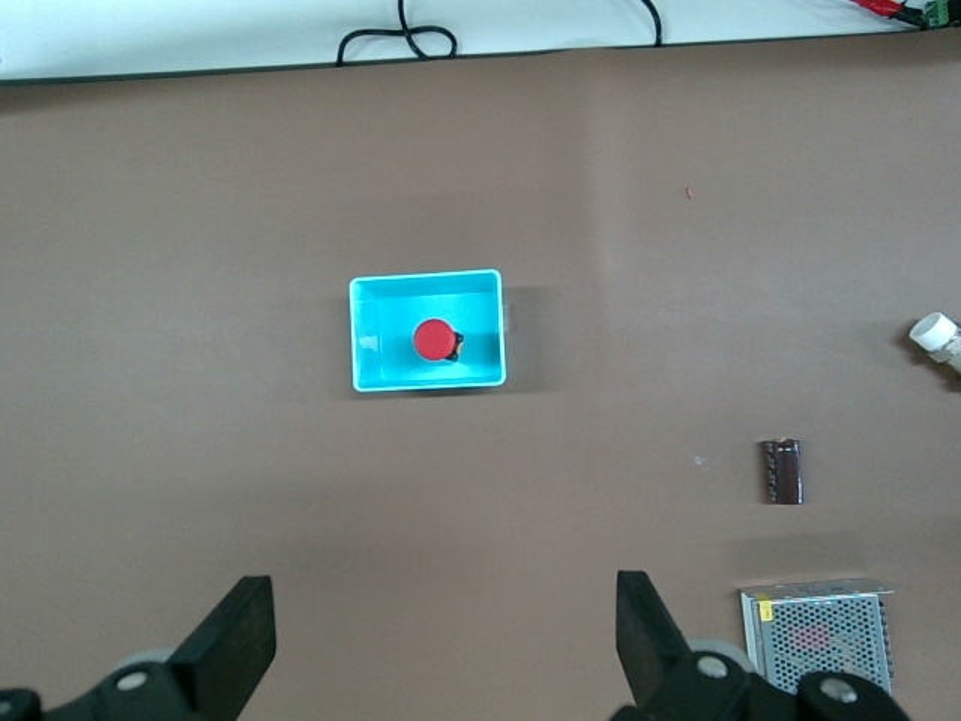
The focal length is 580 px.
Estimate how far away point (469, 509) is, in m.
0.605
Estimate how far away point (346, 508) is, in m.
0.614
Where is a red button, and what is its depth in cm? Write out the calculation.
Location: (436, 338)
Opposite edges: (413, 339), (457, 339)
Apparent span = 457 - 413 = 44 px
Actual span ≈ 4.0 cm
Depth = focal length × actual span / apparent span = 580 × 4.0 / 44 = 52.7 cm
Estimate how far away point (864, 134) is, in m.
0.587
